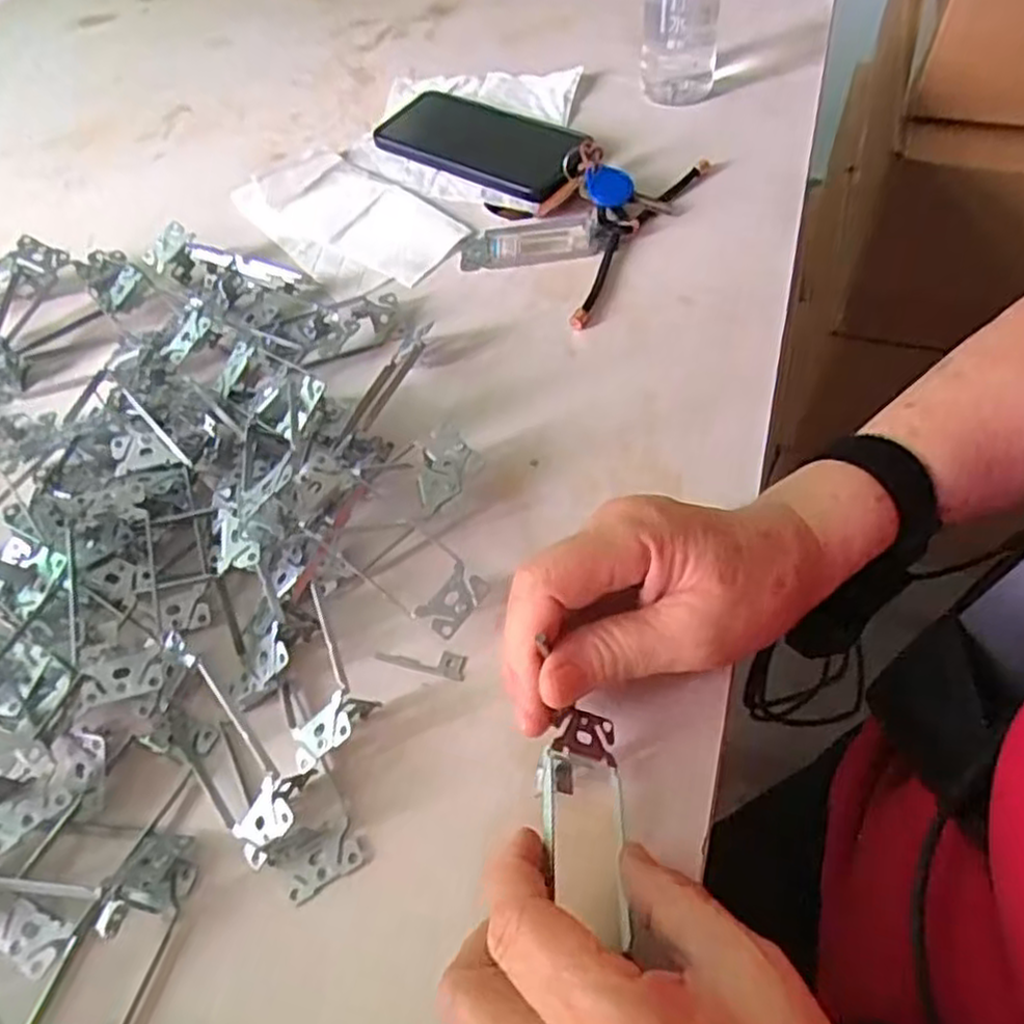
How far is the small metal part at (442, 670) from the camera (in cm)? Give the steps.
Endpoints: (375, 654), (464, 676)
Real size ≈ 4.3 cm
Size in pixels = sqrt((464 - 375)^2 + (676 - 654)^2) = 92 px
Focal length ≈ 750 px
Depth = focal length * real size / size in pixels = 750 * 4.3 / 92 = 35.1 cm
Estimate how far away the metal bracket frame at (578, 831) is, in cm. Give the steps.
Endpoints: (581, 709), (603, 944)
Real size ≈ 9.1 cm
Size in pixels = sqrt((603 - 581)^2 + (944 - 709)^2) = 236 px
Depth = focal length * real size / size in pixels = 750 * 9.1 / 236 = 28.9 cm
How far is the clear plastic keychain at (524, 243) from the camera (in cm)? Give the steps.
Endpoints: (459, 255), (607, 233)
Real size ≈ 10.2 cm
Size in pixels = sqrt((607 - 459)^2 + (255 - 233)^2) = 150 px
Depth = focal length * real size / size in pixels = 750 * 10.2 / 150 = 51.0 cm
